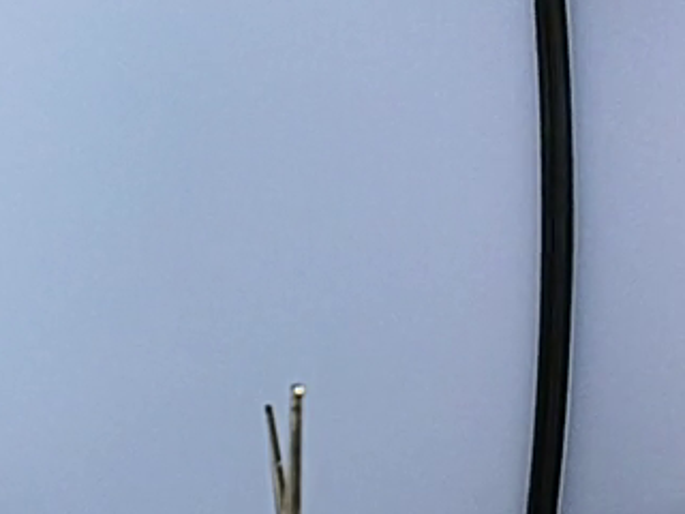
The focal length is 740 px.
1. I want to know how far the spot at pixel column 183, row 172 is from the camera.
Around 22 inches.
2. Need to know how much deeper the spot at pixel column 568, row 330 is than the spot at pixel column 185, row 348.
Around 12 inches.
3. Is the spot at pixel column 446, row 356 or the spot at pixel column 7, row 281 the nearer one?
The spot at pixel column 7, row 281.
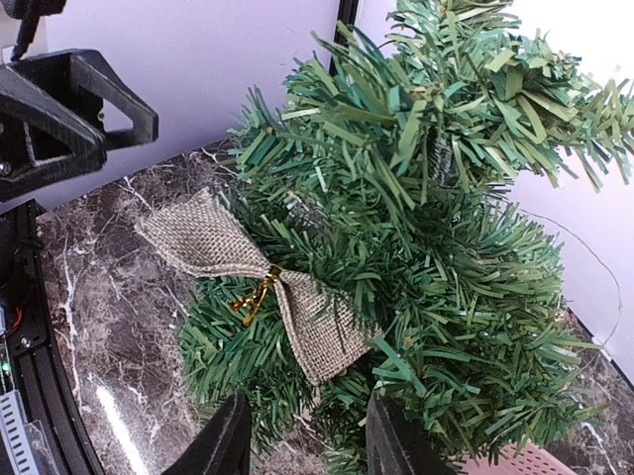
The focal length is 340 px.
4. I want to know how far the spot at pixel column 81, row 218 is from the camera.
Around 19 inches.
5. Is the spot at pixel column 73, row 451 or the spot at pixel column 401, row 232 the nearer one?
The spot at pixel column 401, row 232.
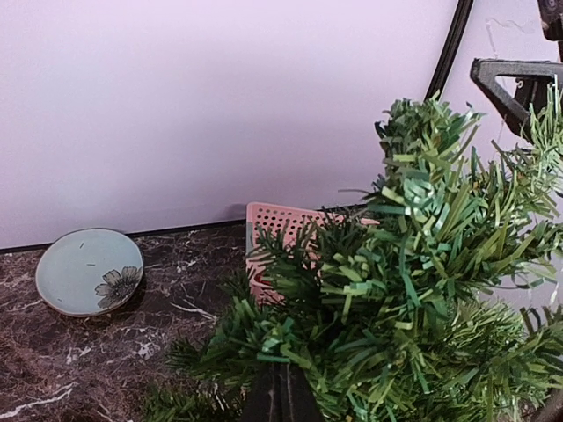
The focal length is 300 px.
6. I want to know how far the spot at pixel column 441, row 124 is from the camera.
Around 3 inches.
7. Is the spot at pixel column 32, row 150 or the spot at pixel column 319, row 335 the nearer one?
The spot at pixel column 319, row 335.
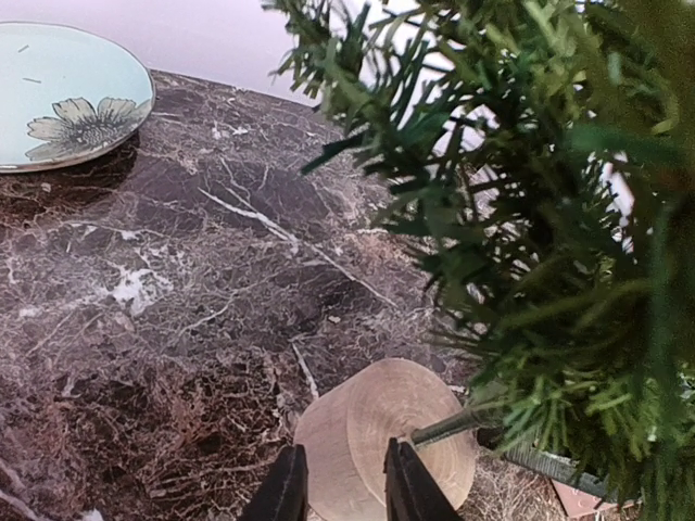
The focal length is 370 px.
8. I want to know how far the spot at pixel column 201, row 312 is from the camera.
Around 7 inches.
9. Is the spot at pixel column 113, row 493 or the spot at pixel column 302, row 358 the nearer one?
The spot at pixel column 113, row 493.
